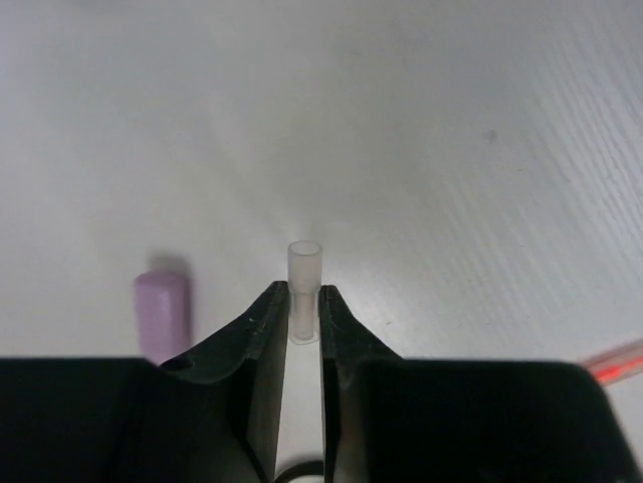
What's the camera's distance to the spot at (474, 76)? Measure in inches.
Somewhere near 5.9 inches.
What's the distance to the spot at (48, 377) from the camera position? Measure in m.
It's roughly 0.033 meters from the lens.
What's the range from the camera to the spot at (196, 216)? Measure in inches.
It's roughly 7.2 inches from the lens.
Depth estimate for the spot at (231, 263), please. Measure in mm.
Estimated at 188 millimeters.
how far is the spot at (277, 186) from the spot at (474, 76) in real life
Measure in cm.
Around 9.0 centimeters, point to point.
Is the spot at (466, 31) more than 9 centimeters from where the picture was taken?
yes
